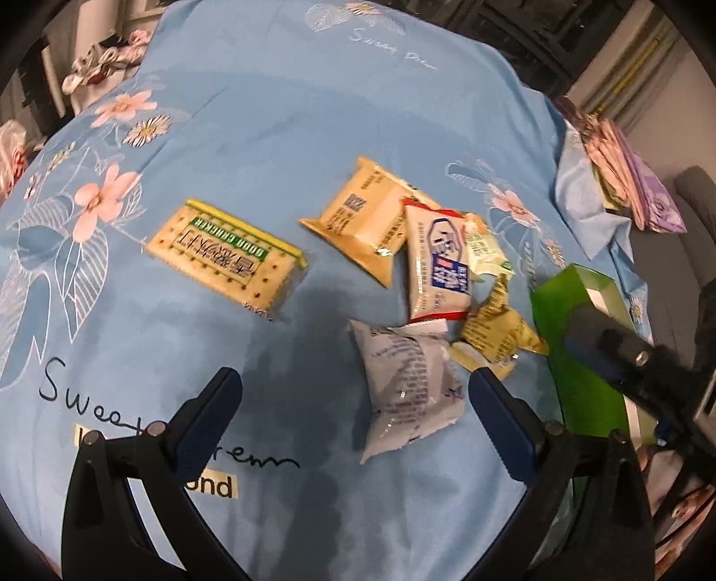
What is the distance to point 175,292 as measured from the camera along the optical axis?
5.72 inches

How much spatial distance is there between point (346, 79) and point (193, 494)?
551 mm

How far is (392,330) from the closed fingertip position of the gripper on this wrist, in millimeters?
49

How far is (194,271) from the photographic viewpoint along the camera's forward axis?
0.481ft

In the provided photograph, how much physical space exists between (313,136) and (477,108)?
0.386 m

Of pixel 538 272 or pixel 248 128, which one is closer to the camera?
pixel 248 128

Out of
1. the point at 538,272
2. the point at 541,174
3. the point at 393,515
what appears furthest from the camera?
the point at 541,174

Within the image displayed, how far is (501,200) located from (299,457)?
0.418 meters

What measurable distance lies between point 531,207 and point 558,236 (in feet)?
0.285

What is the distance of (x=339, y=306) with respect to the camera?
7.23 inches

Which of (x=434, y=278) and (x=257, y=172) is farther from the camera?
(x=257, y=172)

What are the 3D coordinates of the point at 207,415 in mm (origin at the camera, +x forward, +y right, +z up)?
(74, -50, -41)

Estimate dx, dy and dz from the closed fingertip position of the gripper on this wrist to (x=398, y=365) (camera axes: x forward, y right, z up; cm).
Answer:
(0.7, 2.1, -0.3)

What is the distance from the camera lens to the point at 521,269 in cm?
27.0

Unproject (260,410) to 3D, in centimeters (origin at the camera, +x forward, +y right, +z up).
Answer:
(13.3, -5.3, -6.4)

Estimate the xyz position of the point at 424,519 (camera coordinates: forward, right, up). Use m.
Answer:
(0.124, 0.041, -0.142)

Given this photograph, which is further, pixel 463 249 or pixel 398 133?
pixel 398 133

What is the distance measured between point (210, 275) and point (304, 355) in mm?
76

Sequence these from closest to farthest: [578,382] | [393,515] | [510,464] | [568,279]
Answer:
[510,464] < [393,515] < [578,382] < [568,279]

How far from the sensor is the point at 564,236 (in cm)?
44.2

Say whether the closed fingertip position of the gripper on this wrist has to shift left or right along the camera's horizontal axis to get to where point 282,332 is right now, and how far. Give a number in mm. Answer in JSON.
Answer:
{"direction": "left", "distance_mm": 46}

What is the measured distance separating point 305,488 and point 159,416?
0.291 ft

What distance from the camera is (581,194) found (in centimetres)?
47.5

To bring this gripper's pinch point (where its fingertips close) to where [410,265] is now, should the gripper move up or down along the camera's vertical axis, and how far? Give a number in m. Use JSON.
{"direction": "up", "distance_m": 0.054}

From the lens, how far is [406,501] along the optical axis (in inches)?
5.04

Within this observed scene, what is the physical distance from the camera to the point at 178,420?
6.6 cm

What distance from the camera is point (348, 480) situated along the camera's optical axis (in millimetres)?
127
